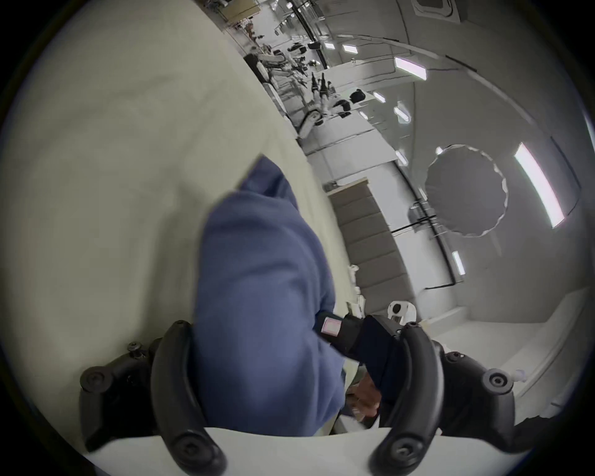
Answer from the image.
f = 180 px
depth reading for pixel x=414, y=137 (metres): 6.36
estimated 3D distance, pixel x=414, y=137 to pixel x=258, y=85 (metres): 9.34
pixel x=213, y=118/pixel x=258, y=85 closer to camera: pixel x=213, y=118
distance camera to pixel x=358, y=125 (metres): 3.13
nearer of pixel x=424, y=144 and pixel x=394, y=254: pixel x=394, y=254
